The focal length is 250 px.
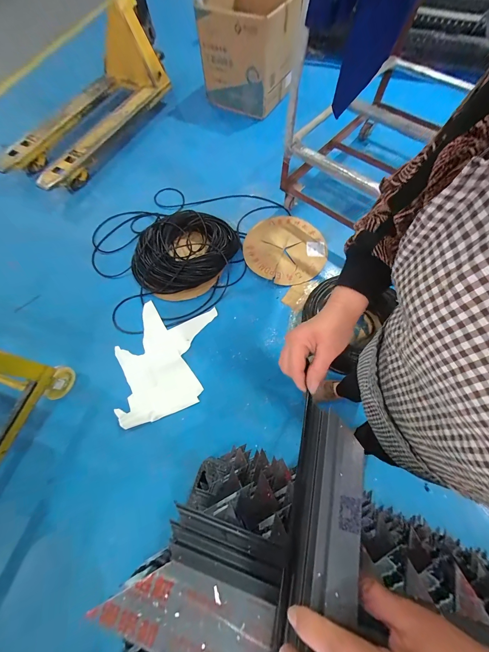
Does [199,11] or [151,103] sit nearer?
[199,11]

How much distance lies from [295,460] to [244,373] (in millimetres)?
405

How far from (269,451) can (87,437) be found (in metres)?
0.752

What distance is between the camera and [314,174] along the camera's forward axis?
1488 mm

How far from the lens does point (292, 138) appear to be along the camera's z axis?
1150 millimetres

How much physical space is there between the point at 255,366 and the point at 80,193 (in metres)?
1.432

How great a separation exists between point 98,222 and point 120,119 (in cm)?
79.4

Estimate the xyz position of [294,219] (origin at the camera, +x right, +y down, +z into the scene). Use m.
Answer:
(0.297, -0.636, 1.484)

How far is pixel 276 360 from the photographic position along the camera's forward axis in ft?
3.784

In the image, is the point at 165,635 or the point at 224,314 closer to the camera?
the point at 165,635

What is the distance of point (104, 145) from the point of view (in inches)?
63.11

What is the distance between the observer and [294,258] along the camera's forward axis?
137.5 cm

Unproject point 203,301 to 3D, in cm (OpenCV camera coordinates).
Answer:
(-21.2, -12.6, 129.1)

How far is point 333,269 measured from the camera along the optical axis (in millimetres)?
1329

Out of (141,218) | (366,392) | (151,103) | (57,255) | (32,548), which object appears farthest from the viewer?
(151,103)

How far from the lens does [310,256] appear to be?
1.380m

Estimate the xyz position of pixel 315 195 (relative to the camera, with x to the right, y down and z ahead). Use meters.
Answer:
(0.420, -0.775, 1.480)

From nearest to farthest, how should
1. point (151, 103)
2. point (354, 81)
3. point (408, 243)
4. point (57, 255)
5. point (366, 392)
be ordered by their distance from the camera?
1. point (408, 243)
2. point (366, 392)
3. point (354, 81)
4. point (57, 255)
5. point (151, 103)

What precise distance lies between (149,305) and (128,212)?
645 mm

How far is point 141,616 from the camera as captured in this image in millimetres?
246

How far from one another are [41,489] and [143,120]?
2260 millimetres

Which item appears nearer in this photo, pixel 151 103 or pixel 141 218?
pixel 141 218

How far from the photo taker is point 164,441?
1.012 metres
